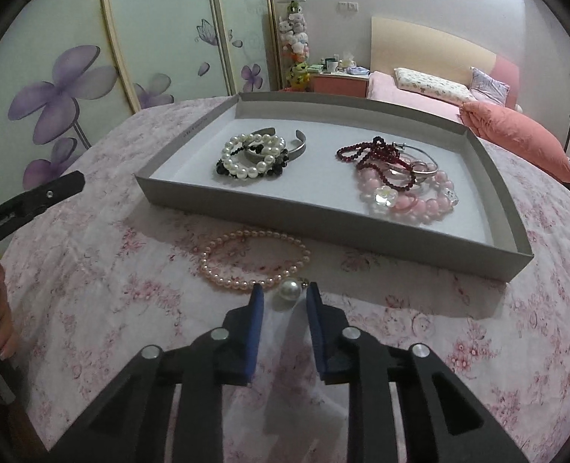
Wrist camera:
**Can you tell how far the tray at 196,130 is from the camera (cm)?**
23.6 centimeters.

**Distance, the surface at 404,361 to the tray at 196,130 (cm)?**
27.7 centimeters.

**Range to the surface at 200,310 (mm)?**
126 millimeters.

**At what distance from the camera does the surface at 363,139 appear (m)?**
0.231 meters.

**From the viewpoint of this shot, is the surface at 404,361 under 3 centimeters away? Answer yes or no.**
No.

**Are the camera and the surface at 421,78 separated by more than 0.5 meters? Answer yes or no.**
Yes.

